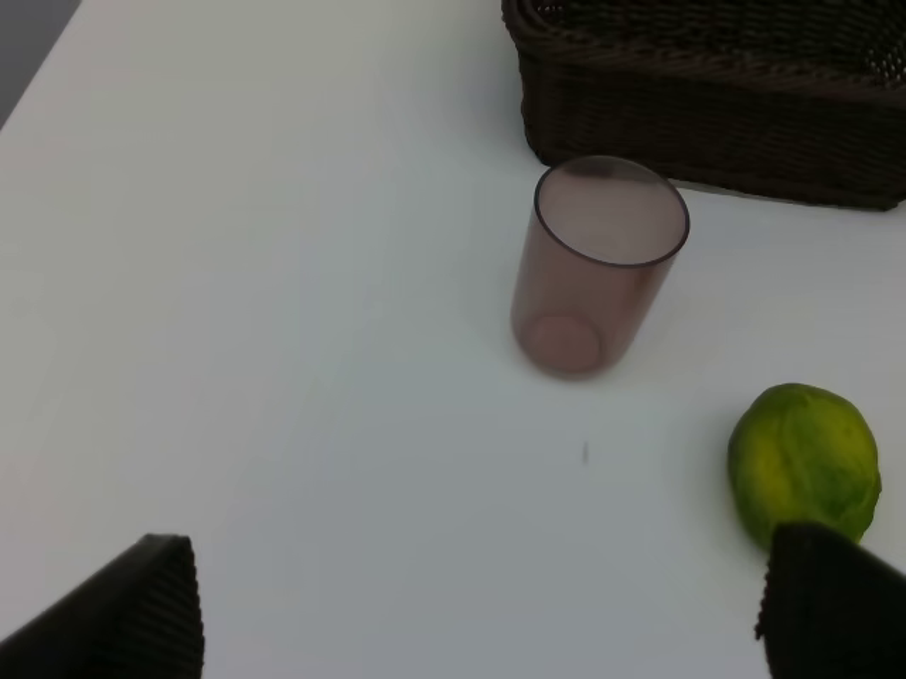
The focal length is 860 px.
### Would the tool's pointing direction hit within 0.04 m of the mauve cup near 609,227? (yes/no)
no

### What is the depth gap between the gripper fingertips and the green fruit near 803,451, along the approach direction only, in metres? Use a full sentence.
Looking down the gripper's axis, the fingertips are behind the green fruit near 803,451 by 0.213 m.

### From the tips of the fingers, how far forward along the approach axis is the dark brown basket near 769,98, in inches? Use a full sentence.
The forward offset of the dark brown basket near 769,98 from the gripper's fingertips along the approach axis is 14.6 in.

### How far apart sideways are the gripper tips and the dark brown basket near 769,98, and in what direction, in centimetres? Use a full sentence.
Centering the tool tip on the dark brown basket near 769,98 calls for a sideways translation of 16.2 cm to the right.

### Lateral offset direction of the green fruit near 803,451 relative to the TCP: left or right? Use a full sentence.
From the hand's current position, the green fruit near 803,451 is to the right.

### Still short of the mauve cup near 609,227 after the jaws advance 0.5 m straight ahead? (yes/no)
no

